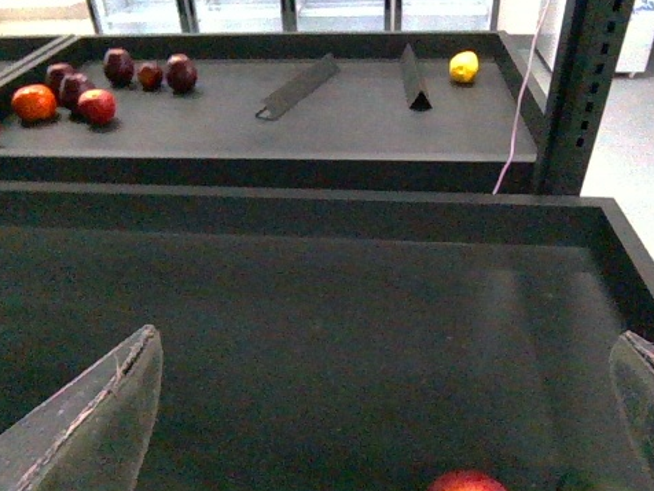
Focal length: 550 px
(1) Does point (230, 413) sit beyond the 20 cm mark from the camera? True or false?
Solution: True.
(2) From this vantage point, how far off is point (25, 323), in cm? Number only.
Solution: 67.1
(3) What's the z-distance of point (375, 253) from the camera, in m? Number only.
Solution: 0.768
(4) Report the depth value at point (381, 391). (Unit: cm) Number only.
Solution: 57.6
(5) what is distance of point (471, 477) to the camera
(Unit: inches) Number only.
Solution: 17.1
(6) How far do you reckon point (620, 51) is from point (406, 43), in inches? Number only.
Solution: 34.5
